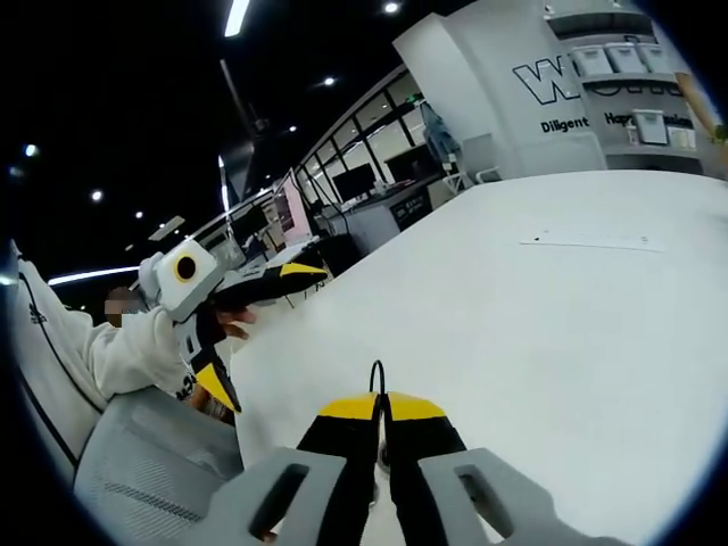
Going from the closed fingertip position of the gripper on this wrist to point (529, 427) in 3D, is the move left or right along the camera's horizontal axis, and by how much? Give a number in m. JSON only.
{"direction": "right", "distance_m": 0.120}

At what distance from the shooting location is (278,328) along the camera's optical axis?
0.56 m

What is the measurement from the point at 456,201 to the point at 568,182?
450 mm

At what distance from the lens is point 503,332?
244mm

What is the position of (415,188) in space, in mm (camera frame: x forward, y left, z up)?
(2222, -391, 891)

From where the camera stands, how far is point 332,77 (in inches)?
103.97

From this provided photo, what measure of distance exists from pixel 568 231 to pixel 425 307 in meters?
0.31

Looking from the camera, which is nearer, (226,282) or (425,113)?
(226,282)

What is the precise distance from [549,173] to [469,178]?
4.883 ft

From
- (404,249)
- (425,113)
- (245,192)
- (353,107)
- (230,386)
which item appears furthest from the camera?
(353,107)

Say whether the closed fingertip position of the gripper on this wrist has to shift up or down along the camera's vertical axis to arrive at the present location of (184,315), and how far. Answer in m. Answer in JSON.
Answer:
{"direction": "up", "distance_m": 0.025}

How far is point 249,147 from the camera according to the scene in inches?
20.00

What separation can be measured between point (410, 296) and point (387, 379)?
0.18 m

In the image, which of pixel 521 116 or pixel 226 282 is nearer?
pixel 226 282

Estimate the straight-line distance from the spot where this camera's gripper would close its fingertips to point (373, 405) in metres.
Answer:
0.04

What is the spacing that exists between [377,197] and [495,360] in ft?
8.00

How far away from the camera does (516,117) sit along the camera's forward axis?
158.4cm

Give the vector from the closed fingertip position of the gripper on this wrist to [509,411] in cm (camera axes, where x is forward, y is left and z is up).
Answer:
(3.6, -11.1, -5.2)

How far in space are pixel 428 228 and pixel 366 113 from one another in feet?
12.65

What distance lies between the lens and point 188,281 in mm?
188

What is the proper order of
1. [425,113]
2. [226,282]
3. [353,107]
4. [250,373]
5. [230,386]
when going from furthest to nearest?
[353,107] → [425,113] → [250,373] → [226,282] → [230,386]

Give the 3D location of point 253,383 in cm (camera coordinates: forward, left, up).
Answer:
(37.9, 23.0, -19.7)

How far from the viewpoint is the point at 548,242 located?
1.131ft

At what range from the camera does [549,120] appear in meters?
1.39

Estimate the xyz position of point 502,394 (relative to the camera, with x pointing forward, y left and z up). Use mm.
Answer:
(181, -116, -105)

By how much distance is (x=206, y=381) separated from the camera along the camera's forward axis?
0.446 ft

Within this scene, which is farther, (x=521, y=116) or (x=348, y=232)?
(x=348, y=232)
